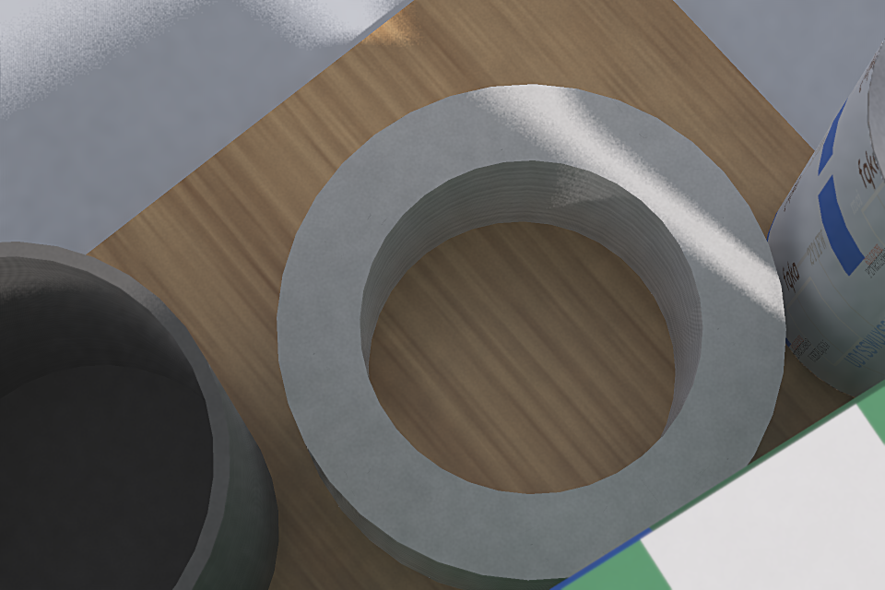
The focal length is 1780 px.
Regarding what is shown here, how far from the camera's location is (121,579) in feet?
1.388

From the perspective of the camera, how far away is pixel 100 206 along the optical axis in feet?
1.488

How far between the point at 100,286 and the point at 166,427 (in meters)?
0.090

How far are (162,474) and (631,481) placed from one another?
117 mm

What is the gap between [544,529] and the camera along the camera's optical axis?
382 millimetres

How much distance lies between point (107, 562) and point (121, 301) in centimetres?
9.4

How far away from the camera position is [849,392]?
16.97 inches

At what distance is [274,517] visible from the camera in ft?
1.376

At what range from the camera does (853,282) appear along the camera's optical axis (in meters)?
0.371

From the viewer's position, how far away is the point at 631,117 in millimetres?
406

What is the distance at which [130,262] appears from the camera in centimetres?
44.7

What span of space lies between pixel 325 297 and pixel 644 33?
124 mm

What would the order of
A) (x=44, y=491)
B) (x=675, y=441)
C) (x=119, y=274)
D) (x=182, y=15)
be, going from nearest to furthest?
(x=119, y=274) < (x=675, y=441) < (x=44, y=491) < (x=182, y=15)

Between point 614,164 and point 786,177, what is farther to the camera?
point 786,177

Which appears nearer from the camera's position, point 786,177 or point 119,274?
point 119,274

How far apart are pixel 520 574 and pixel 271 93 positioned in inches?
5.96

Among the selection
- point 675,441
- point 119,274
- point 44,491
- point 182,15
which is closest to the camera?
point 119,274

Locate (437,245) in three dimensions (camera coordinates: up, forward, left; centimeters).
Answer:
(1.2, 44.7, 0.1)

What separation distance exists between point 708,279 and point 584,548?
6.6cm

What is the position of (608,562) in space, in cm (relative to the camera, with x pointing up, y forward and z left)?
(-3.6, 23.6, -2.2)

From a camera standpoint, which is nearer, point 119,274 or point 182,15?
point 119,274

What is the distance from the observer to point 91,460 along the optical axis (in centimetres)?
43.0

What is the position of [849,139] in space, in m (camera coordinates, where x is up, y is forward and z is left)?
(0.030, 0.347, -0.080)
